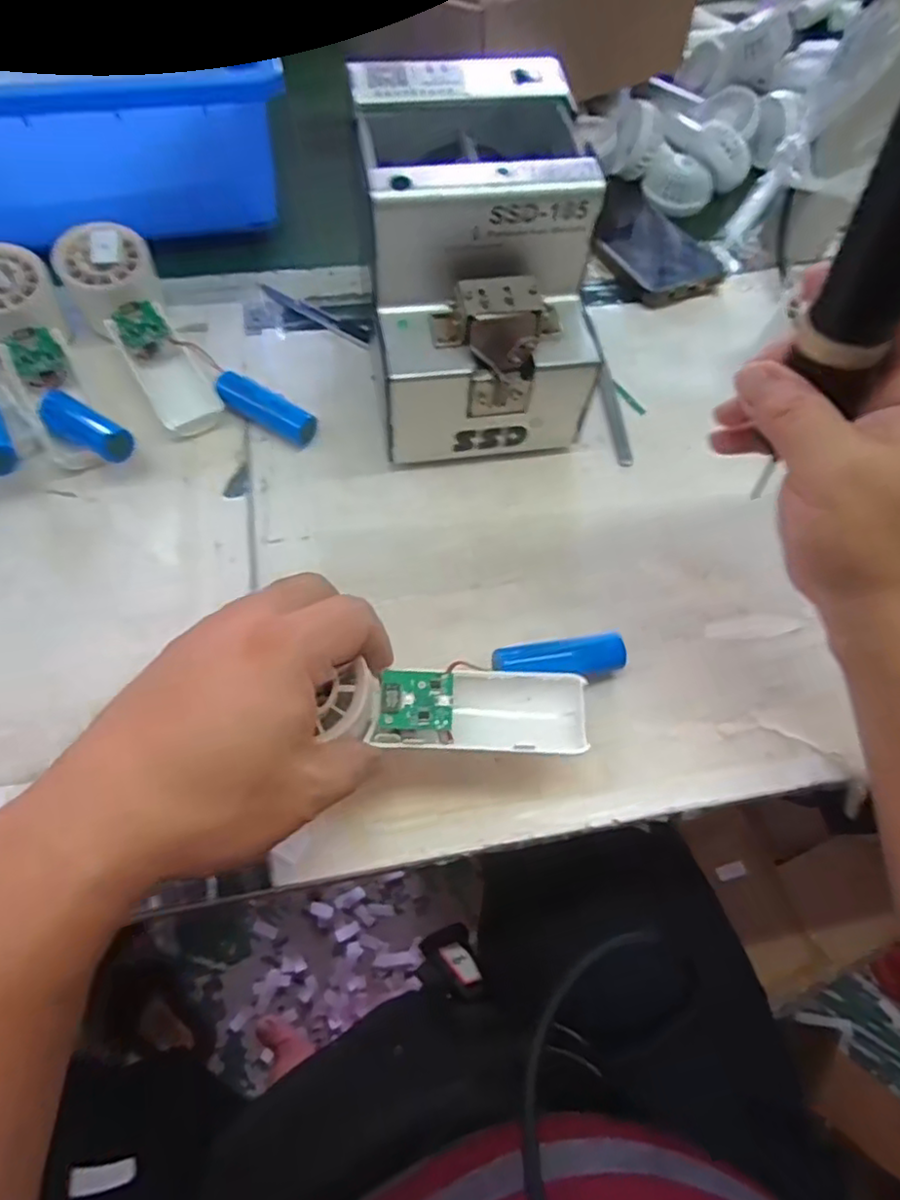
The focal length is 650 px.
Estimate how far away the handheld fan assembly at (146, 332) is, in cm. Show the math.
Opposite edges: (85, 224), (302, 448)
Actual size: about 20.4 cm
Size in pixels = sqrt((302 - 85)^2 + (448 - 224)^2) = 312 px
Distance from the camera = focal length * actual size / size in pixels = 650 * 20.4 / 312 = 42.5 cm
